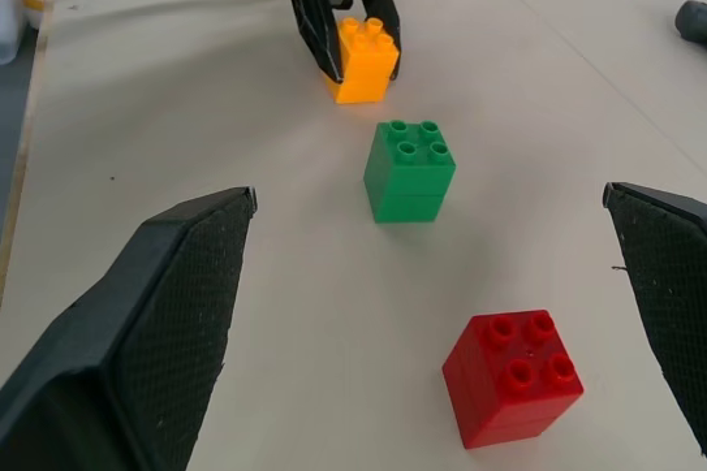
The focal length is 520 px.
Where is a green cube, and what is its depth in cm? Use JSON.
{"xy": [409, 161], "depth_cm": 22.9}
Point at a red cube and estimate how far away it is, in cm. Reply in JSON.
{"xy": [508, 370], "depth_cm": 16.2}
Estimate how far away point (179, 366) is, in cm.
6.7
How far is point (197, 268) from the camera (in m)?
0.074
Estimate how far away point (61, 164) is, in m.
0.231
